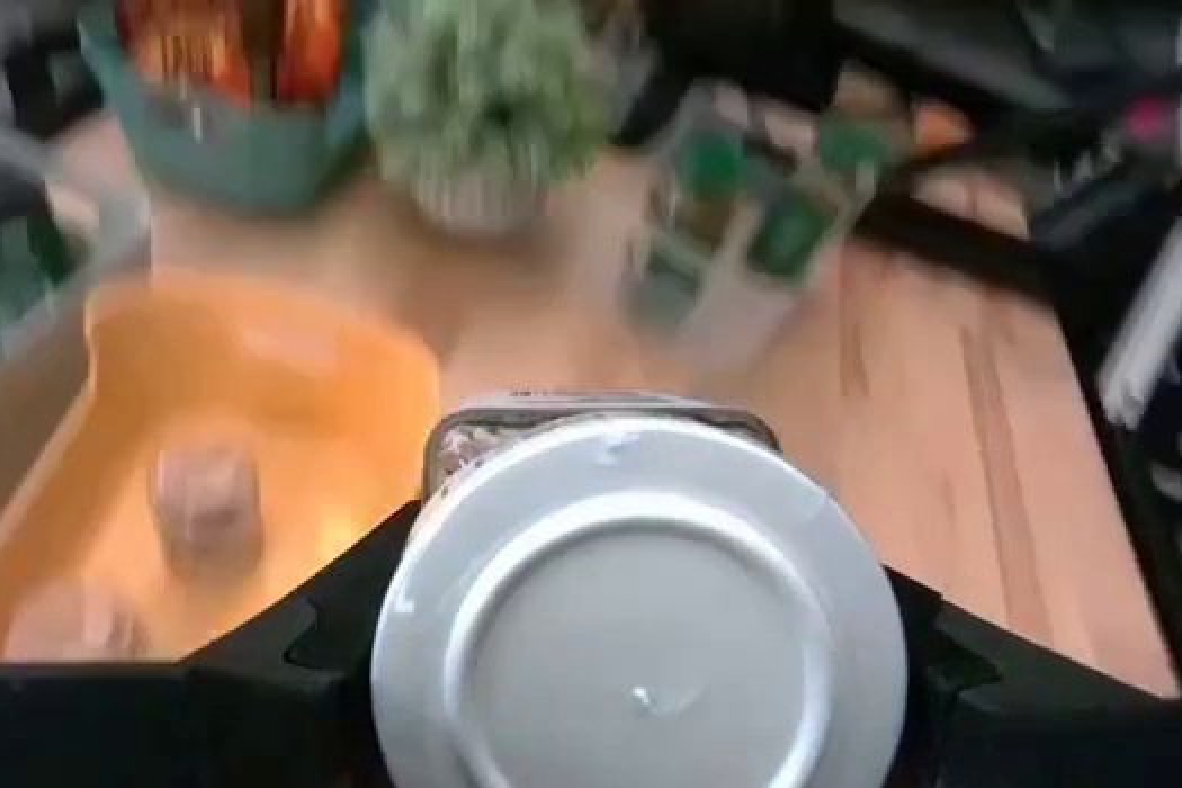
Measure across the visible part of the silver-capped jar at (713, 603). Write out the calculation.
Actual size ≈ 4.4 cm
Endpoints: (383, 603), (897, 603)
Size in the image = 897 − 383 = 514 px
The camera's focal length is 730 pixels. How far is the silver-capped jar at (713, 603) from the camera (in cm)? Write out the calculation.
Distance from the camera = focal length × actual size / size in the image = 730 × 4.4 / 514 = 6.2 cm
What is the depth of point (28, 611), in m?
0.227
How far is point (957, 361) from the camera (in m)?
0.512
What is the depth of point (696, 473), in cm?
6.1
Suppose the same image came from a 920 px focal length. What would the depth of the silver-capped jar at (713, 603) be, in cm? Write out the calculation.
Distance from the camera = focal length × actual size / size in the image = 920 × 4.4 / 514 = 7.9 cm
